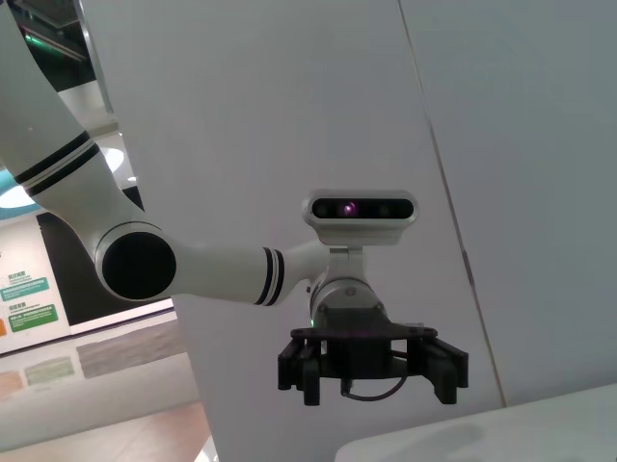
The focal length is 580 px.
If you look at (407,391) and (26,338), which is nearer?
(407,391)

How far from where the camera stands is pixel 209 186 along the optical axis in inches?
29.73

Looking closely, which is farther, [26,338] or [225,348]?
[26,338]

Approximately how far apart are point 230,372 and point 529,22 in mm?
583

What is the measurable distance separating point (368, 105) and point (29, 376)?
7.191 ft

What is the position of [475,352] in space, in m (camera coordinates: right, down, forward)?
(0.210, 0.158, 0.767)

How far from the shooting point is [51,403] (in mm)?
2210

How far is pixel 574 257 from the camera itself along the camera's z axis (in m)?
0.74

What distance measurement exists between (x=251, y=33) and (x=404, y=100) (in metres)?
0.21

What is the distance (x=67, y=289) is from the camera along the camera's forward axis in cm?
290.1

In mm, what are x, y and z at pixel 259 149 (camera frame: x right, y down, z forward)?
(-71, -106, 745)

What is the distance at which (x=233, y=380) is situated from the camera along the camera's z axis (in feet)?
2.61

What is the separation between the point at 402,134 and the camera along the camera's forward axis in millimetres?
731

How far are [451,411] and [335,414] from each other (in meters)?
0.16

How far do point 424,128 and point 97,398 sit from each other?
6.113 feet

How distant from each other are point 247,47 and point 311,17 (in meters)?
0.09

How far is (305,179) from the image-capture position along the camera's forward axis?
0.75 meters

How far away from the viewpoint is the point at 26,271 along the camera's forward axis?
2937 millimetres

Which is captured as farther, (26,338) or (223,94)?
(26,338)

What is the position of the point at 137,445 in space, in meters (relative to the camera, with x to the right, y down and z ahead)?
(-0.484, 0.581, 1.606)

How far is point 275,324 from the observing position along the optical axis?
30.70 inches
